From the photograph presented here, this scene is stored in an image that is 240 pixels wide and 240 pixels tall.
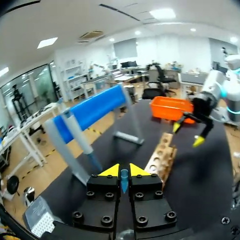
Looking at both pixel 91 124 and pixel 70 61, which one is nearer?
pixel 91 124

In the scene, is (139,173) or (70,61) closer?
(139,173)

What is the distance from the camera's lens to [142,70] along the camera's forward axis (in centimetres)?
486.6

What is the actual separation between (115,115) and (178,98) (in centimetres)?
286.5

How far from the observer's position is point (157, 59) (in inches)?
172.16

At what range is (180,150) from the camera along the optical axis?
0.39m

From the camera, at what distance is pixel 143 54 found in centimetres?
463.0

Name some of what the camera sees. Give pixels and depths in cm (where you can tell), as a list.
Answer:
- orange bin (171, 107)
- pipette (79, 137): 22.9 cm

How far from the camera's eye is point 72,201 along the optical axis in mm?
267

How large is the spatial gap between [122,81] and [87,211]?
2.14 metres

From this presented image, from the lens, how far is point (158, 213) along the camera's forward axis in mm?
43

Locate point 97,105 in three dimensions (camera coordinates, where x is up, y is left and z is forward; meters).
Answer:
(0.043, 0.066, 0.305)

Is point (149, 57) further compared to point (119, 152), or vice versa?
point (149, 57)

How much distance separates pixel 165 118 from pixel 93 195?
60.6 centimetres

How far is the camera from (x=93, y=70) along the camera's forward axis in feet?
8.85

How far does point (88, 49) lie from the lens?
4257 mm

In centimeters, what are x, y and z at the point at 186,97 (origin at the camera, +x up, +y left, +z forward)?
(56.3, -156.6, 214.0)

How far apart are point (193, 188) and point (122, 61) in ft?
21.00
